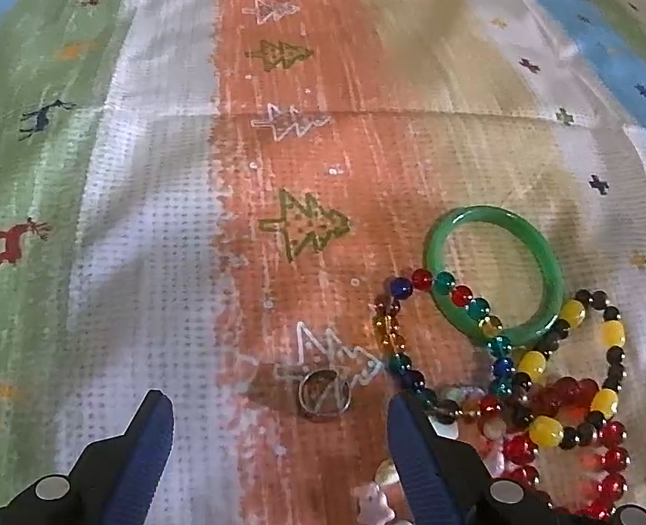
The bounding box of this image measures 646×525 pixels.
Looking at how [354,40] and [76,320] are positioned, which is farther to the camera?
[354,40]

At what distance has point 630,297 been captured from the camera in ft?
0.71

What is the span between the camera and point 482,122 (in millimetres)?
266

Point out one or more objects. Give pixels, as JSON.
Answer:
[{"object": "multicoloured bead bracelet", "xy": [430, 340]}, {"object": "red bead bracelet", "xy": [571, 462]}, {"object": "small ring", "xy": [322, 393]}, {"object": "green bangle", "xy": [495, 271]}, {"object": "yellow-and-dark bead bracelet", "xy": [586, 370]}]

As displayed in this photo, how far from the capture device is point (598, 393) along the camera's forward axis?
0.17 meters

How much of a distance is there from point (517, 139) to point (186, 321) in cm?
21.8

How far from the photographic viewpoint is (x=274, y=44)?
28.3cm

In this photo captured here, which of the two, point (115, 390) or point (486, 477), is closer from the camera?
point (486, 477)

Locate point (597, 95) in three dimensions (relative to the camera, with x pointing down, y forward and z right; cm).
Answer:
(-13.5, 31.0, 22.2)

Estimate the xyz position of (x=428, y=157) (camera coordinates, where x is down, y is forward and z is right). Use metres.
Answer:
(-0.057, 0.244, 0.058)

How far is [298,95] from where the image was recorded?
0.26 m

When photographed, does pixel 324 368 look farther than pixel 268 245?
No

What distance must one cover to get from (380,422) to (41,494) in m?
0.13

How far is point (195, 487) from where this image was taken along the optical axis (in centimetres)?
14.6

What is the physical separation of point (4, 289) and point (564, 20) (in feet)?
1.66

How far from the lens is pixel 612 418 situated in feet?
0.60

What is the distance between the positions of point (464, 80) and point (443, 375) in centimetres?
20.1

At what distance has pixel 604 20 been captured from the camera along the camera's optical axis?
41.1 centimetres
